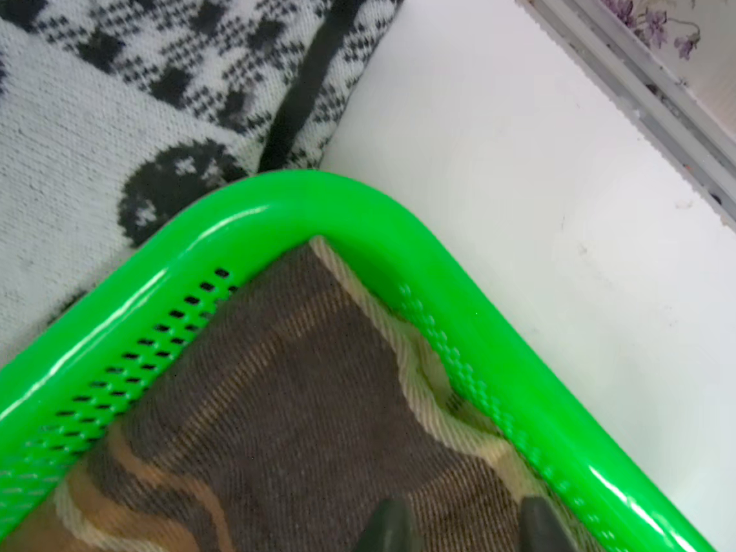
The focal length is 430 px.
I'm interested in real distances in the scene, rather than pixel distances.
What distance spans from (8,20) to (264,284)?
0.202 m

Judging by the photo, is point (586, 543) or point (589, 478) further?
point (586, 543)

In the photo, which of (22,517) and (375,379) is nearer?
(375,379)

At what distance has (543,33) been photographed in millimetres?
258

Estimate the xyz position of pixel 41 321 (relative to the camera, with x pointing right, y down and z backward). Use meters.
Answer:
(-0.146, 0.019, -0.236)

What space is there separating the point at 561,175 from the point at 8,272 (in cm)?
28.5

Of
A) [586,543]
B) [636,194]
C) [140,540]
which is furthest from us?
[636,194]

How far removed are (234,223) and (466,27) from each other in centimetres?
19.8

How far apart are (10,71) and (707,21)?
15.54 inches

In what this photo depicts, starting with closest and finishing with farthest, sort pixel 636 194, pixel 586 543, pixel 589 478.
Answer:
pixel 589 478 → pixel 586 543 → pixel 636 194

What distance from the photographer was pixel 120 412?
0.656 feet

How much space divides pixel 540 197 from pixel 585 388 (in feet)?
0.341

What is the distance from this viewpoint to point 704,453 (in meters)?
0.197

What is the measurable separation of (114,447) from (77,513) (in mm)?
30

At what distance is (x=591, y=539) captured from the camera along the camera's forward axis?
0.154m

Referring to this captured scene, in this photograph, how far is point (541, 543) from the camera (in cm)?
7.5

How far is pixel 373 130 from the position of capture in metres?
0.269

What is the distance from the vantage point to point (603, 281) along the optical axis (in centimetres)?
22.4

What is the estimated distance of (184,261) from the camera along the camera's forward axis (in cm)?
17.0

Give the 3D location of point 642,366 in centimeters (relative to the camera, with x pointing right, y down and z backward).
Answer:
(14.9, 4.6, -21.1)

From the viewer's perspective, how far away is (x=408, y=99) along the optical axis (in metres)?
0.269

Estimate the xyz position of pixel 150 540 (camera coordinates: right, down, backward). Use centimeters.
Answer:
(-8.7, 10.2, -20.2)
